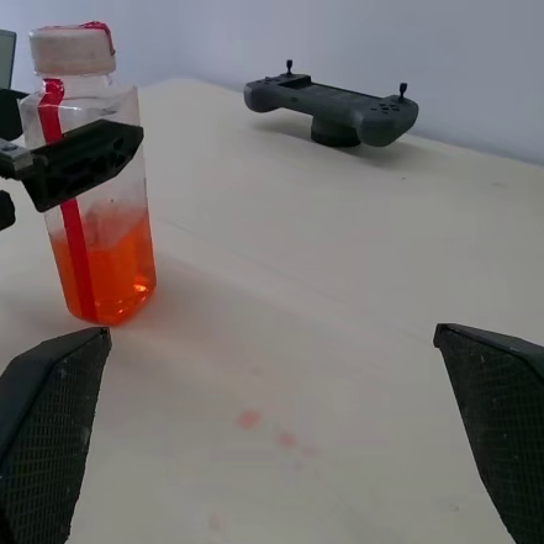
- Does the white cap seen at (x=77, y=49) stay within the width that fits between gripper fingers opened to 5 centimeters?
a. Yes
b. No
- a. Yes
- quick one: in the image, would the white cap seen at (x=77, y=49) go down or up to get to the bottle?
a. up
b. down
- b. down
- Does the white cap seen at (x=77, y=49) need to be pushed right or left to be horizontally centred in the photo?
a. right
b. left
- a. right
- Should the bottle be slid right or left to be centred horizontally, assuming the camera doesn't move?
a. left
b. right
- b. right
